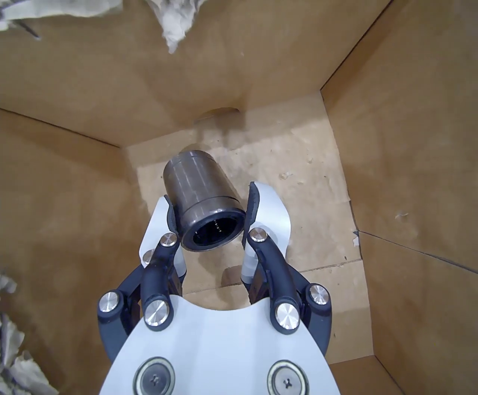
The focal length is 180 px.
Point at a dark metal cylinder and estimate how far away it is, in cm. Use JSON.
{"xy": [202, 187], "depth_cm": 11.6}
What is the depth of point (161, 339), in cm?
5.3
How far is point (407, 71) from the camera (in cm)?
8.5
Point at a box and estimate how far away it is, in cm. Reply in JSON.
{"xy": [402, 156], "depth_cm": 10.4}
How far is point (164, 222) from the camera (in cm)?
10.1
